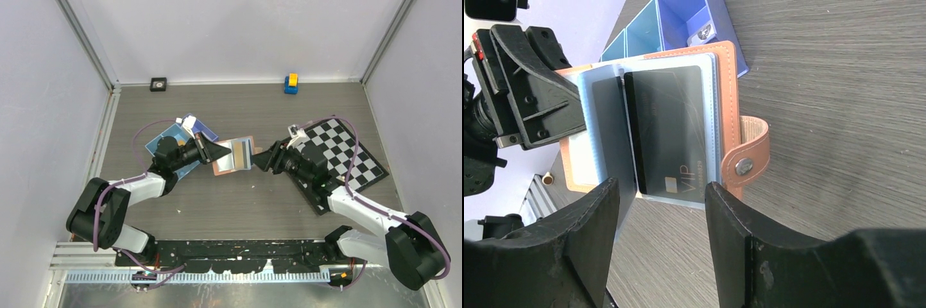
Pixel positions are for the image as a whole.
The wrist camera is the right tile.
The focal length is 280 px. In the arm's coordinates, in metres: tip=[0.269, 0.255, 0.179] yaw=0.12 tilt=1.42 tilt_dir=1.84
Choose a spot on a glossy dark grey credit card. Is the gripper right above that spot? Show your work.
Glossy dark grey credit card: pixel (669, 128)
Where the gripper would land: (694, 198)
Error right in the picture ≈ 0.003 m
Error up in the picture ≈ 0.038 m
Picture right, in the arm's axes = (cos(yaw), sin(yaw)) = (cos(0.12), sin(0.12)) = (0.993, 0.120)
Picture up, in the arm's axes = (-sin(yaw), cos(yaw)) = (-0.120, 0.993)
Move = error right · picture right + error up · picture up = 0.003 · (0.993, 0.120) + 0.038 · (-0.120, 0.993) = (-0.002, 0.038) m
New position = tip + move = (0.269, 0.255) + (-0.002, 0.038) = (0.267, 0.293) m
Length of the move = √((-0.002)² + 0.038²) = 0.038 m
Lined up (within 0.02 m)? 0.038 ≥ 0.02, so no
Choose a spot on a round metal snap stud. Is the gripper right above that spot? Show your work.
Round metal snap stud: pixel (743, 167)
Where the gripper would land: (694, 198)
Error right in the picture ≈ 0.040 m
Error up in the picture ≈ 0.004 m
Picture right, in the arm's axes = (cos(yaw), sin(yaw)) = (cos(0.12), sin(0.12)) = (0.993, 0.120)
Picture up, in the arm's axes = (-sin(yaw), cos(yaw)) = (-0.120, 0.993)
Move = error right · picture right + error up · picture up = 0.040 · (0.993, 0.120) + 0.004 · (-0.120, 0.993) = (0.039, 0.009) m
New position = tip + move = (0.269, 0.255) + (0.039, 0.009) = (0.308, 0.264) m
Length of the move = √(0.039² + 0.009²) = 0.040 m
Lined up (within 0.02 m)? 0.040 ≥ 0.02, so no
